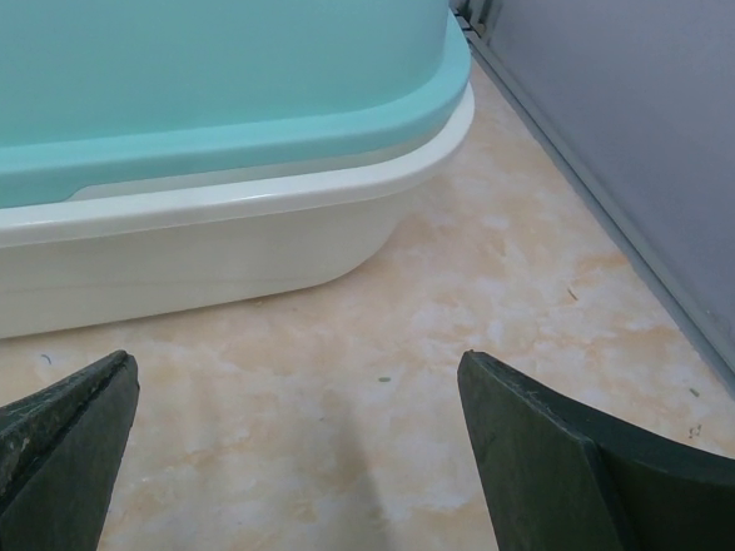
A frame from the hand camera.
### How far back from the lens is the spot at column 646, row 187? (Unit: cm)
40.3 cm.

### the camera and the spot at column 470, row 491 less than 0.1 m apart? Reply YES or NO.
NO.

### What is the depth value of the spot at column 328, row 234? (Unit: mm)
224 mm.

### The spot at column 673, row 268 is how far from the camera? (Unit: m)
0.384 m.

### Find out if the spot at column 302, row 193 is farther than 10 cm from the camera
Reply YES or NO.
YES.

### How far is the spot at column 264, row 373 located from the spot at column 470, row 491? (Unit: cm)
9.9 cm.

